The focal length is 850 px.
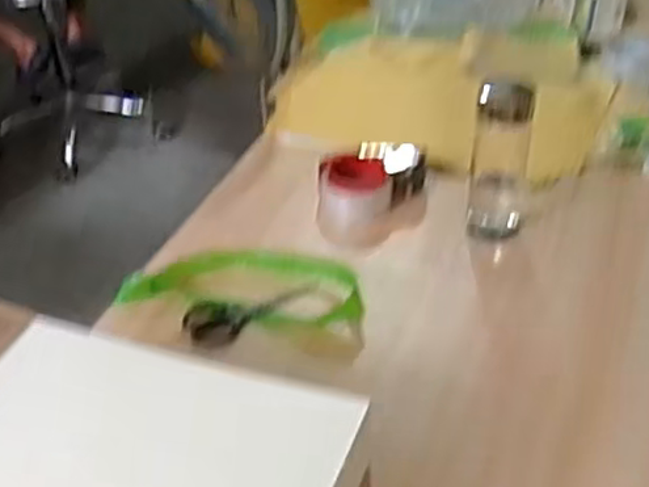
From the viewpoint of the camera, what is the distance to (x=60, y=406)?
64.8 centimetres

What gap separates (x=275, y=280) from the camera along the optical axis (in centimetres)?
97.8

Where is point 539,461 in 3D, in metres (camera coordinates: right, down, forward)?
(0.198, 0.202, 0.801)

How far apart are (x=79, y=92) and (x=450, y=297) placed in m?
2.020

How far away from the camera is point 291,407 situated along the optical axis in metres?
0.652

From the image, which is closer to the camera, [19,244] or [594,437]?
[594,437]

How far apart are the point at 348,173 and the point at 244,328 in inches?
10.73

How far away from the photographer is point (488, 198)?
41.93 inches

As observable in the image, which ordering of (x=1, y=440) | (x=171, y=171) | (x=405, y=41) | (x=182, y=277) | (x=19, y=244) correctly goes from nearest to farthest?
(x=1, y=440)
(x=182, y=277)
(x=405, y=41)
(x=19, y=244)
(x=171, y=171)

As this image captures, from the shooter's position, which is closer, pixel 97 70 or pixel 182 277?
pixel 182 277

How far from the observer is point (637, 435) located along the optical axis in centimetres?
81.0

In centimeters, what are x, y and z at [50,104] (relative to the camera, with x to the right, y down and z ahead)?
(-88.1, -44.5, 270.9)

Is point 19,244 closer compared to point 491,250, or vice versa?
point 491,250

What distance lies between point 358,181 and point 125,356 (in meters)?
0.508

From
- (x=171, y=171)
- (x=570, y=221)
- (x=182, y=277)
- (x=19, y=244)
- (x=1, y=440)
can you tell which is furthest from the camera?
(x=171, y=171)

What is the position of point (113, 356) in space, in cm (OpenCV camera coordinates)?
(-16.9, 9.0, 66.8)

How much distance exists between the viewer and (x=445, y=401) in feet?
2.829

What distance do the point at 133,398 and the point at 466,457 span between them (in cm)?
33.1

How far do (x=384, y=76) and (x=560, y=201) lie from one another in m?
0.387

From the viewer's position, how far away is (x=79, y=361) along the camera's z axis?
0.661 metres

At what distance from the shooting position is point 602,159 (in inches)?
46.52

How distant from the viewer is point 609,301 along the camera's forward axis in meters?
0.966

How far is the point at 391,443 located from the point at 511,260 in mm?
321
